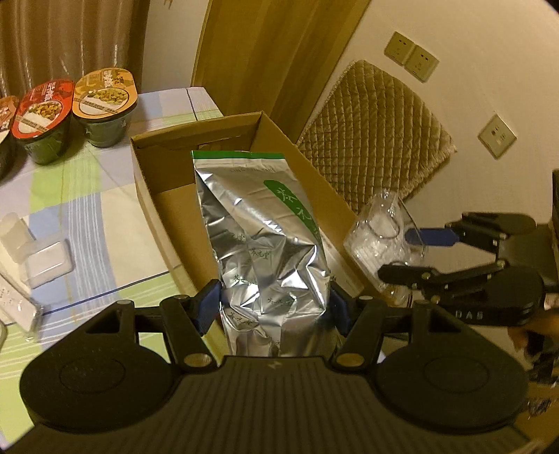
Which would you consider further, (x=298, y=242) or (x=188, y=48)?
(x=188, y=48)

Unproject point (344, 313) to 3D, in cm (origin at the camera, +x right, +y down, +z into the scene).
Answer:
(3.0, 3.9, 10.6)

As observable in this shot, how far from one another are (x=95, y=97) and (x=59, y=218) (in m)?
0.224

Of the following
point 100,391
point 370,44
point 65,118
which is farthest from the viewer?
point 370,44

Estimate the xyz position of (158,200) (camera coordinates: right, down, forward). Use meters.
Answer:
(-0.184, -0.036, 0.381)

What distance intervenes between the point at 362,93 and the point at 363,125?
0.328ft

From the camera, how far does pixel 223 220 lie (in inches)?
5.20

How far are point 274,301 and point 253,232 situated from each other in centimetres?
3.6

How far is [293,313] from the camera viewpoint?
0.123m

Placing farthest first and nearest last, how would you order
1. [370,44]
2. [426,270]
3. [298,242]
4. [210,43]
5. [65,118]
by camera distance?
[370,44]
[210,43]
[65,118]
[426,270]
[298,242]

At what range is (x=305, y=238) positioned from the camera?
0.423 ft

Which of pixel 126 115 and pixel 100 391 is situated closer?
pixel 100 391

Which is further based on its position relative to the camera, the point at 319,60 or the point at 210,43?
the point at 319,60

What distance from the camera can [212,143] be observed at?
0.370 metres

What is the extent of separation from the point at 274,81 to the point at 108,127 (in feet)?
1.761

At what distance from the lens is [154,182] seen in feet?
1.188

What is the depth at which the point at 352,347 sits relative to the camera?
0.065 metres

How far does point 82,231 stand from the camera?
310 millimetres

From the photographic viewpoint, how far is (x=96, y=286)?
11.03 inches

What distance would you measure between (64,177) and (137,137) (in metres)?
0.204

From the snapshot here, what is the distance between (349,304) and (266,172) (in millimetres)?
88

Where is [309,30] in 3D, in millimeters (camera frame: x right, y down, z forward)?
(99, -557, 598)

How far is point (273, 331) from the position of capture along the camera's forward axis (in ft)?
0.398
